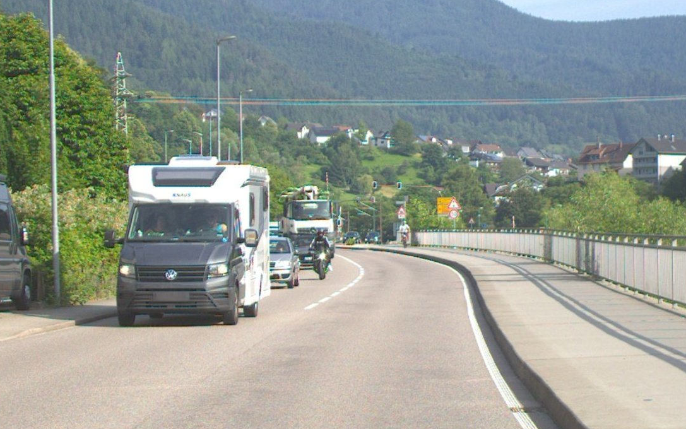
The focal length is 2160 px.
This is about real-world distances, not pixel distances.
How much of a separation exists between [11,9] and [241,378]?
162ft

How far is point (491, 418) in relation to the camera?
1838 centimetres

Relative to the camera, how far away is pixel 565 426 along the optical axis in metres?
17.8

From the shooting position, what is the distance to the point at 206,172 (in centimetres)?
3902

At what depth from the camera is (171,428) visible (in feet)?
56.1

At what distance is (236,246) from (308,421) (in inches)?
761

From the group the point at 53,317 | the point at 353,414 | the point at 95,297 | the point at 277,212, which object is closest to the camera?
the point at 353,414

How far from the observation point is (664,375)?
2035 cm

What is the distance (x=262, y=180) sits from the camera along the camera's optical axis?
38297 millimetres

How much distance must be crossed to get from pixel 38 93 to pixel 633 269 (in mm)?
25792

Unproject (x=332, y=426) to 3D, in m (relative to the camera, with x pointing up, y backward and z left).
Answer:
(-1.71, -17.54, 0.08)

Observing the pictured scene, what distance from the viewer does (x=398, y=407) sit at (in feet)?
63.6

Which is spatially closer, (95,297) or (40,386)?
(40,386)

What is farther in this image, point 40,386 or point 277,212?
point 277,212

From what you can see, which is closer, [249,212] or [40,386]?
[40,386]

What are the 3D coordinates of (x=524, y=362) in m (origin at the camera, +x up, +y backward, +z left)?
(-1.77, -25.94, -2.17)

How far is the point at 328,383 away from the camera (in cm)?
2217

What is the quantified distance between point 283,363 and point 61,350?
12.4 ft

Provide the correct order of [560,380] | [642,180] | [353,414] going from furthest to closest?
1. [642,180]
2. [560,380]
3. [353,414]

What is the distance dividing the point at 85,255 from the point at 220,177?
21.0 ft

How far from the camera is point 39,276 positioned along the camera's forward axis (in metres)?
39.8

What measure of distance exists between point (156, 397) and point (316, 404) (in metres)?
1.55

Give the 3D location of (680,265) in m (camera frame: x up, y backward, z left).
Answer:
(-0.89, -37.55, -5.87)
